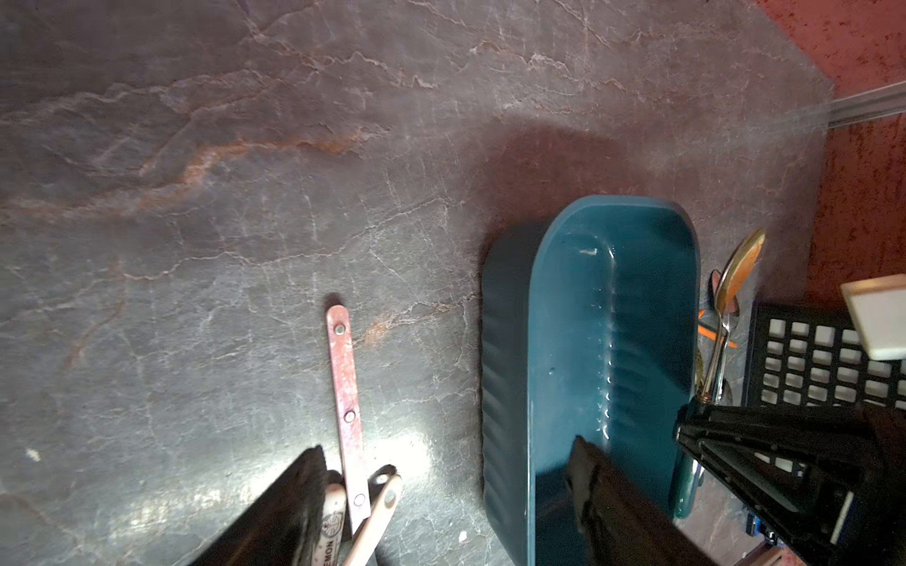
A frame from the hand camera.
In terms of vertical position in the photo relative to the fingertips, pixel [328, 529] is further down.
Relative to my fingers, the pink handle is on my left.
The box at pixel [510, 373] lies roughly 9 cm from the fingertips.
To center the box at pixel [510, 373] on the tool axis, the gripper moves 3 cm right and 4 cm down.
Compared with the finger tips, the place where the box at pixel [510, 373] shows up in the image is higher.
